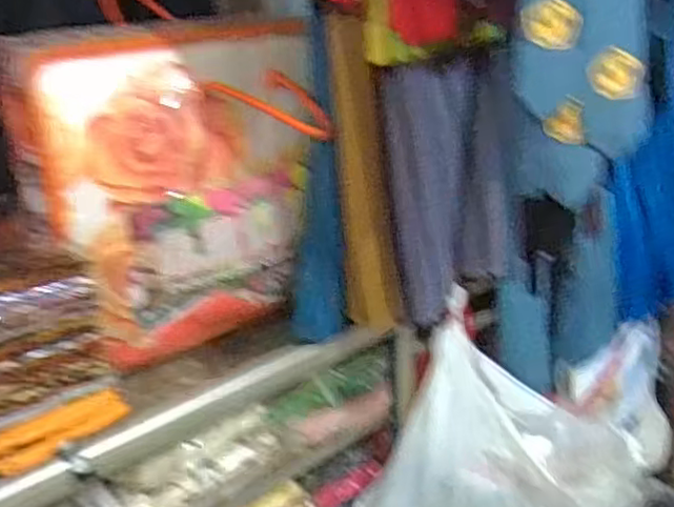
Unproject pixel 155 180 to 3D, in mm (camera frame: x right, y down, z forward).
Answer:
(-240, -97, 902)

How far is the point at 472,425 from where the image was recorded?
113.3cm

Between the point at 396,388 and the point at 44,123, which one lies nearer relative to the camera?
the point at 44,123

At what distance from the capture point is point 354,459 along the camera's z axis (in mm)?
1326

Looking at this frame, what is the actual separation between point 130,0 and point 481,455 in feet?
3.061

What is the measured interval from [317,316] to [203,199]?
9.12 inches

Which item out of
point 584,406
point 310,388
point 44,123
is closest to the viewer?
point 44,123

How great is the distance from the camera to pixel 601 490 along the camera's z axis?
3.524 feet

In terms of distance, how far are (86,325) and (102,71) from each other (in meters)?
0.314

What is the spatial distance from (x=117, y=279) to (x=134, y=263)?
30 mm

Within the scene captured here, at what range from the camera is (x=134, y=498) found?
99.8 cm

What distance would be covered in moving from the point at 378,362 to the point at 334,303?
0.654 ft

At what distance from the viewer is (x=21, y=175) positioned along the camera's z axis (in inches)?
37.39

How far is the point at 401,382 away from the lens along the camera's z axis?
115.4 cm

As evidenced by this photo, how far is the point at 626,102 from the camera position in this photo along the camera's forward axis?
0.667 metres

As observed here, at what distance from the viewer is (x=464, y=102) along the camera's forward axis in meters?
1.002

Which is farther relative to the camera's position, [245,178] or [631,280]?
[631,280]

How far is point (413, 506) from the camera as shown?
1.155 metres

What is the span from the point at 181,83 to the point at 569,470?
827mm

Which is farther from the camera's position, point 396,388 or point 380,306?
point 396,388

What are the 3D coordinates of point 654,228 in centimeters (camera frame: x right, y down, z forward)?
(69.8, -5.4, 148.8)

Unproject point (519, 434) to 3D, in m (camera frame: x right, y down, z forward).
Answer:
(0.298, 0.295, 1.111)

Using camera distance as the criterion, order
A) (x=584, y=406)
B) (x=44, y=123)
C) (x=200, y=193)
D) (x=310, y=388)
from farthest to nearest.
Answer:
(x=584, y=406) > (x=310, y=388) > (x=200, y=193) > (x=44, y=123)
